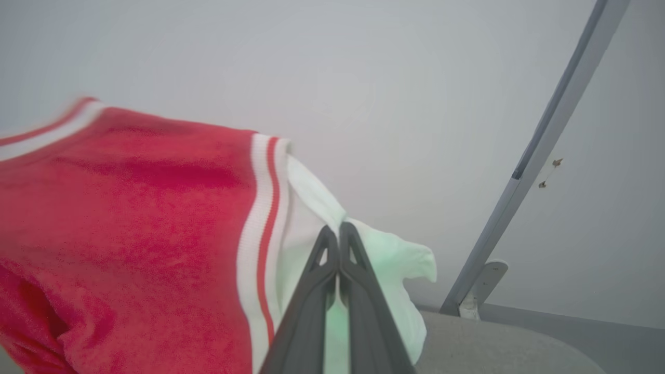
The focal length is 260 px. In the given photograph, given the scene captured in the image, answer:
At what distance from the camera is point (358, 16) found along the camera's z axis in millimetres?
231

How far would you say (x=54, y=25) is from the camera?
0.26 metres

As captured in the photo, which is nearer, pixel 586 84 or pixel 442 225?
pixel 586 84

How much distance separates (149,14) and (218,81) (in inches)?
3.40

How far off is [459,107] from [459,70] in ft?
0.13

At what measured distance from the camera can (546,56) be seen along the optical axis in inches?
9.24

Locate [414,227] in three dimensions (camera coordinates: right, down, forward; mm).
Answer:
(126, 62, 388)

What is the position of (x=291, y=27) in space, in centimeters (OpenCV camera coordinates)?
(-3.8, -15.3, 24.2)

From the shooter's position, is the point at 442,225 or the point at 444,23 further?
the point at 442,225

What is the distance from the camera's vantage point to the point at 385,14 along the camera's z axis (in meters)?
0.23

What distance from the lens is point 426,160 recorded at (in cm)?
31.6

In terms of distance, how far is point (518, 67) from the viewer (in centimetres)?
24.1

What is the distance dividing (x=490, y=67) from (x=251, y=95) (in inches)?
9.82

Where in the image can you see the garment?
(129, 218)

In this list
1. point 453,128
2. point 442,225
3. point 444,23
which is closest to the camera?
point 444,23

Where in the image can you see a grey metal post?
(545, 141)

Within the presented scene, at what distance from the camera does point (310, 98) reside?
0.28 metres

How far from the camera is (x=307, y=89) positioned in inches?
10.93

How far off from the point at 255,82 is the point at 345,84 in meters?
0.10
